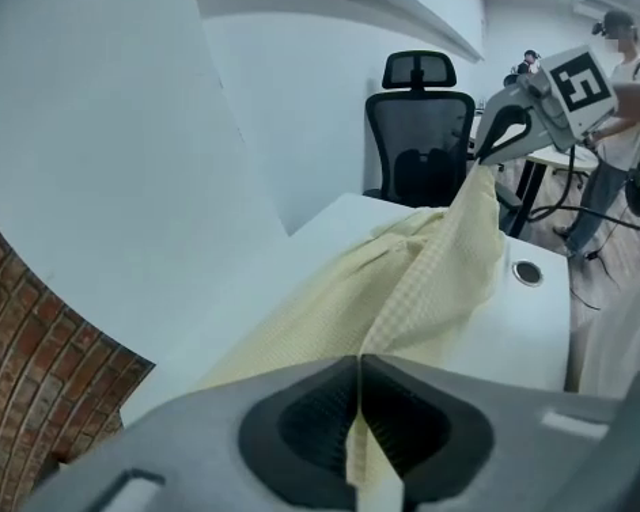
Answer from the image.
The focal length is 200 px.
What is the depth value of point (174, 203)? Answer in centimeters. Roughly 34.4 cm from the viewpoint.
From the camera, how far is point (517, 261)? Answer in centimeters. Approximately 29.2 cm.
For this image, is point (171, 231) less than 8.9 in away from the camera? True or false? false
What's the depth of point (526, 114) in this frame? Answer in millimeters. Point (526, 114) sits about 140 mm away.
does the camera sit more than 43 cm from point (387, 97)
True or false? true
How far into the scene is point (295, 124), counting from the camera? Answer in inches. The camera is 25.3 in from point (295, 124).
